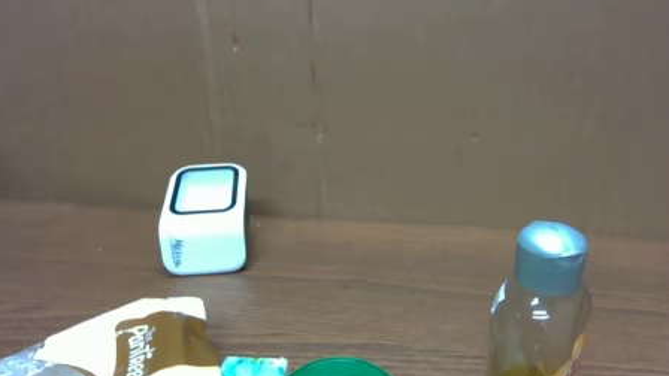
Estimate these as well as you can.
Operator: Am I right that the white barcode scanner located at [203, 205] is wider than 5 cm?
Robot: Yes
